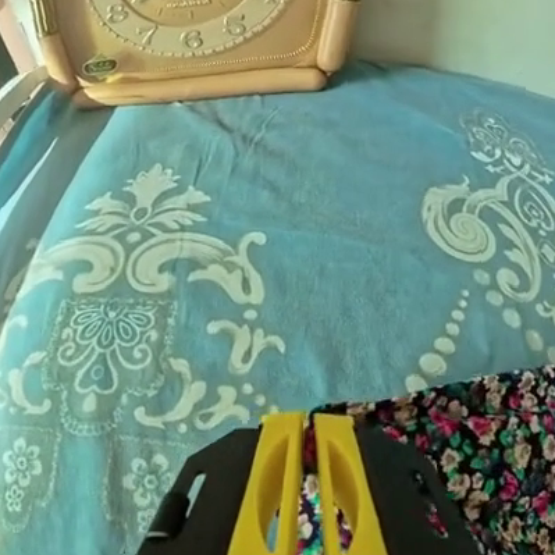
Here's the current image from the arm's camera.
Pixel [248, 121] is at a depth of 729 millimeters.
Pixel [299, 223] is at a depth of 564 millimeters.
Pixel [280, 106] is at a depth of 760 millimeters.
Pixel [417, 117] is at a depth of 745 millimeters.
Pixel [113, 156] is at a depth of 694 millimeters.
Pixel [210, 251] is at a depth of 535 millimeters.
